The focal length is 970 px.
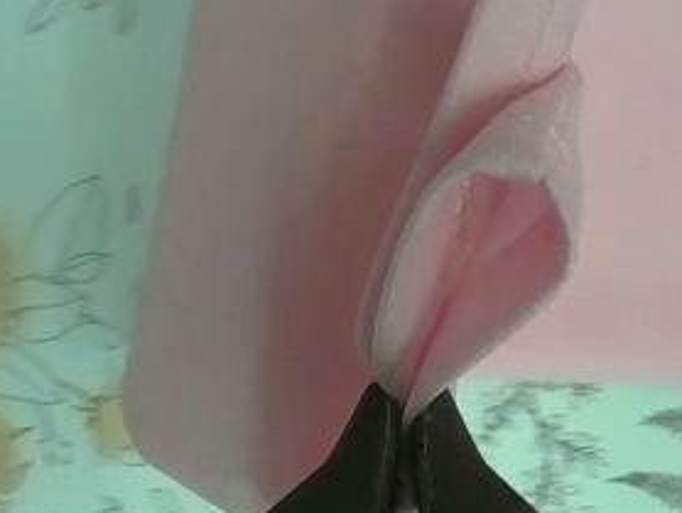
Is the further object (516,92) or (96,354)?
(96,354)

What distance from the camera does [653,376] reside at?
23.9 centimetres

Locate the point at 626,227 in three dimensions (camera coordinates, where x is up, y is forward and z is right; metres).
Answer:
(0.007, 0.226, 0.068)

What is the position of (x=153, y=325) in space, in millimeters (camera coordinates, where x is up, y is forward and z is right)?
(-15, 208, -39)

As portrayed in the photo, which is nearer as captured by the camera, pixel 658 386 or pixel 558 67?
pixel 558 67

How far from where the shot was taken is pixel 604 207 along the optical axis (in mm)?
224

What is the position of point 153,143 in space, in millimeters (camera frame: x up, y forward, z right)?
(24, 211, -40)

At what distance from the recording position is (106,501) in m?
0.233

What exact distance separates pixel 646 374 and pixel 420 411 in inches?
5.03

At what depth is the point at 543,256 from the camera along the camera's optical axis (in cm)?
14.1

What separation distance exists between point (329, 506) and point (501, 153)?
0.197 ft

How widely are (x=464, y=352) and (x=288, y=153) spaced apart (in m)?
0.064

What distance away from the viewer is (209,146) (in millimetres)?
199

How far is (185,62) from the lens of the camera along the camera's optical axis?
0.206m

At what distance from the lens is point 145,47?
20.5 centimetres

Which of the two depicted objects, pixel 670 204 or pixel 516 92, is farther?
pixel 670 204

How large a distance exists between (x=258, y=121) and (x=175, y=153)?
2.7cm

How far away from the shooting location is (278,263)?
186 mm

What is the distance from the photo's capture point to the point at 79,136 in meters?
0.208

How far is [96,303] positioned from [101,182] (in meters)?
0.027

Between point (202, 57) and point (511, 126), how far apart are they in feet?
0.286
